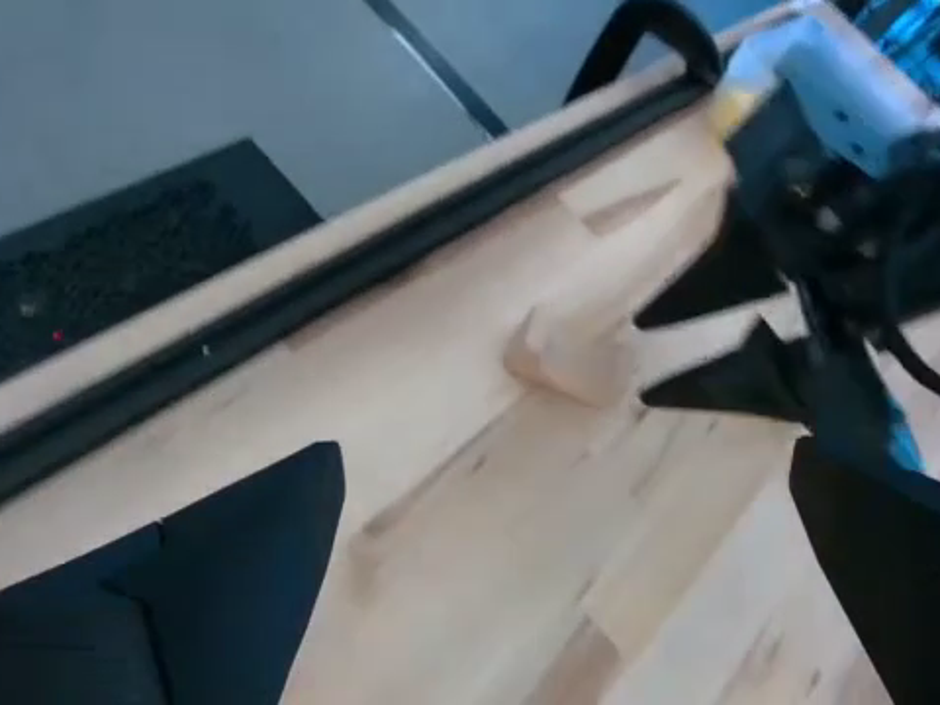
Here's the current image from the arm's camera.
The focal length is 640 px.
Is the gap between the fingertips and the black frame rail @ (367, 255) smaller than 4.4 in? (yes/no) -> no
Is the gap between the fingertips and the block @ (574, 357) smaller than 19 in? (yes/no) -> yes
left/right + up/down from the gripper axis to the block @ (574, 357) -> 1.0 in to the right and 2.7 in down
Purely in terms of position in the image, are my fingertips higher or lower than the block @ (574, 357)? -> lower
